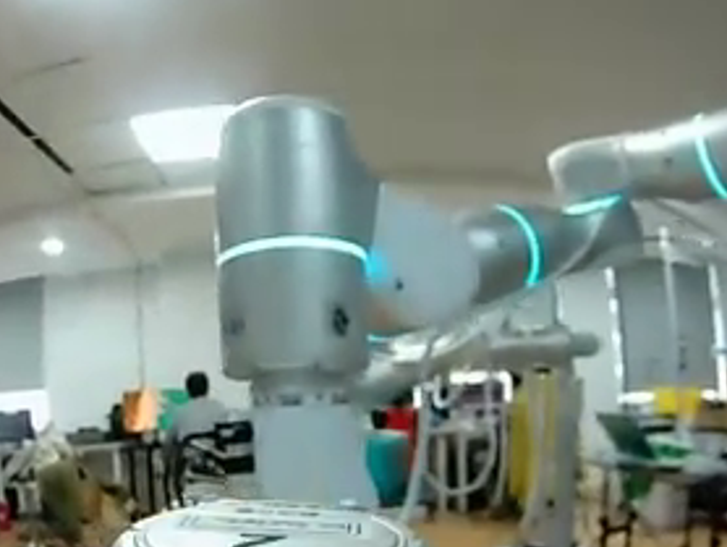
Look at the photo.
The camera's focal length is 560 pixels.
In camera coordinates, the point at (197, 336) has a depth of 471.0 centimetres.
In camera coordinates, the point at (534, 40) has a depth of 250.3 centimetres.
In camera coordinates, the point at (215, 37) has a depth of 233.4 centimetres.
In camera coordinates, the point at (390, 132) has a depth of 348.3 centimetres.
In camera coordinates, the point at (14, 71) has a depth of 213.8 centimetres.
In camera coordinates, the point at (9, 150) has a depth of 279.7 centimetres.
